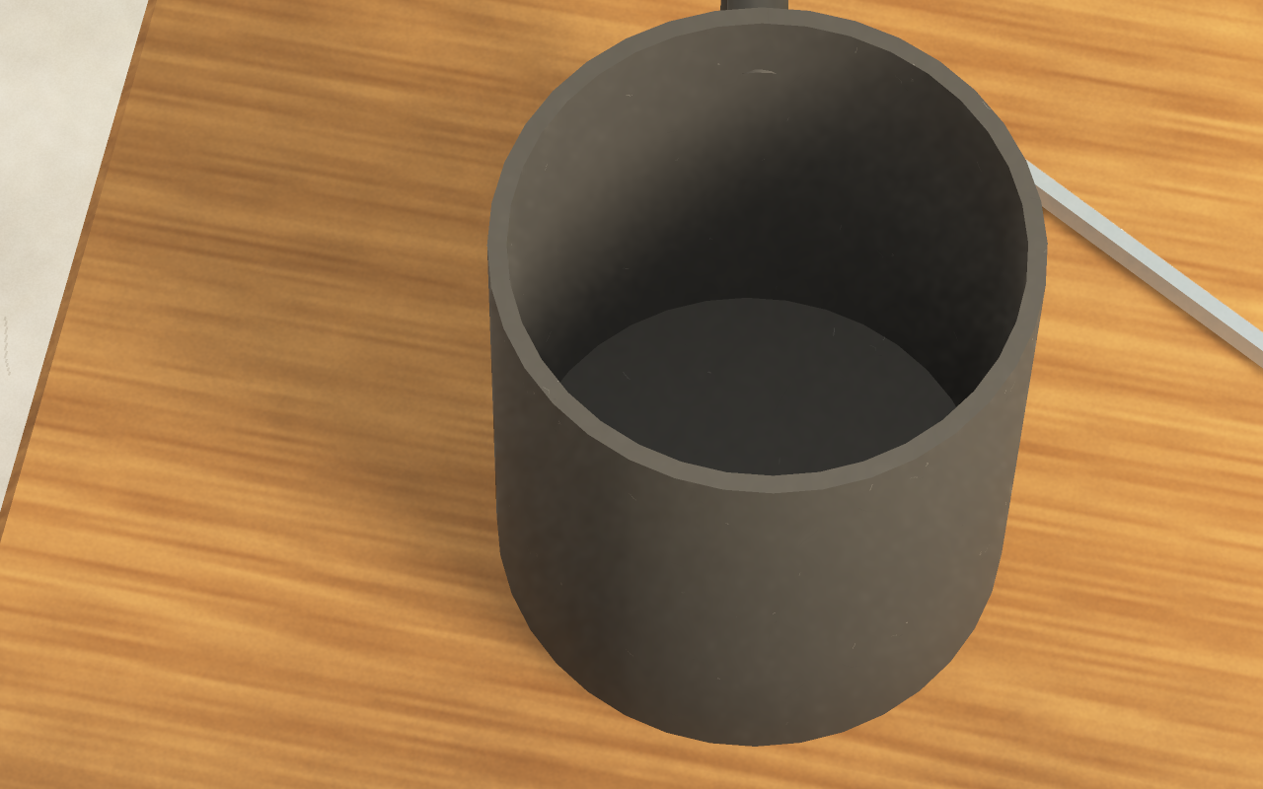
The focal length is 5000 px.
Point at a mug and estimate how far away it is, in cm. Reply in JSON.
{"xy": [763, 331], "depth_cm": 86.8}
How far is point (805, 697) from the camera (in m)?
0.819
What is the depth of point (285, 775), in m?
0.832
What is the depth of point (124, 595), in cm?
84.7
